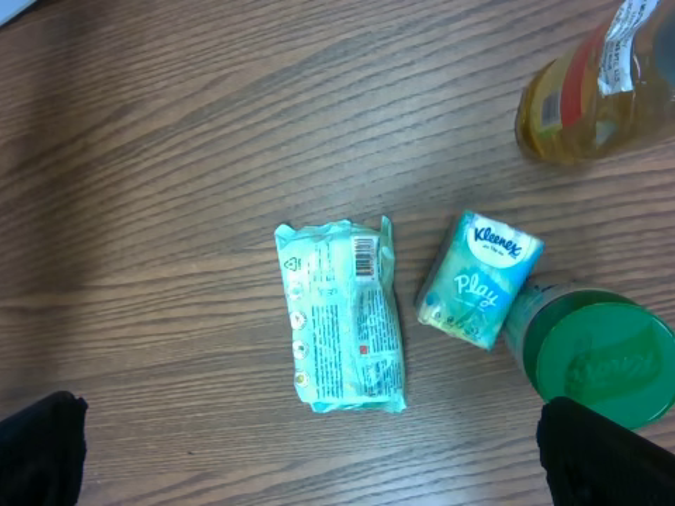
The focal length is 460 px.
Prompt: Relative to the hand, does the green-lidded jar fall on the left or right?
Response: right

Prompt: Find the left/right offset of the teal packet at <336, 255> relative to the tips of the gripper. [centimeters]
Response: right 0.8 centimetres

Prompt: depth from camera for the green-lidded jar
[centimeters]
Response: 21.3 centimetres

